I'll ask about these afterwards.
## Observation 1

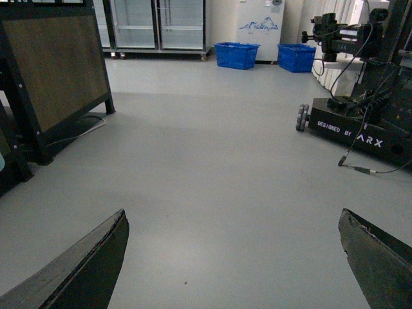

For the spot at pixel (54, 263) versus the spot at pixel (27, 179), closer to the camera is the spot at pixel (54, 263).
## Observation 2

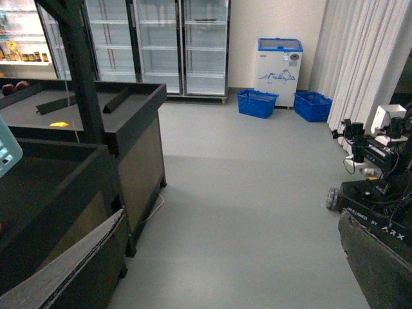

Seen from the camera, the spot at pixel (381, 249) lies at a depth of 7.6 centimetres.
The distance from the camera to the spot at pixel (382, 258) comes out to 7.7 centimetres.
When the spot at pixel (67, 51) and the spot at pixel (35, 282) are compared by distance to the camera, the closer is the spot at pixel (35, 282).
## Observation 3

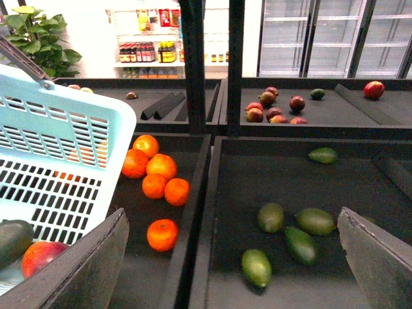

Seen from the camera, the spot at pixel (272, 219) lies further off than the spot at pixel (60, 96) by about 27.5 centimetres.
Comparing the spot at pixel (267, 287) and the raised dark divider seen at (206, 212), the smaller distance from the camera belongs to the spot at pixel (267, 287).
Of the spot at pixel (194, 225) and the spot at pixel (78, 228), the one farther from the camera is the spot at pixel (194, 225).
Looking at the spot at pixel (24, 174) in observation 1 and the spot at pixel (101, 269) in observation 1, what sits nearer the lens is the spot at pixel (101, 269) in observation 1.
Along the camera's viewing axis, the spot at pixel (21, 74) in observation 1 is 99.5 centimetres out.
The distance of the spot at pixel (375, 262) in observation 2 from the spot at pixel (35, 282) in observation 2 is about 9.7 centimetres.
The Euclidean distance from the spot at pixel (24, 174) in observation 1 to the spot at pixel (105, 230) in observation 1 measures 118.6 centimetres.
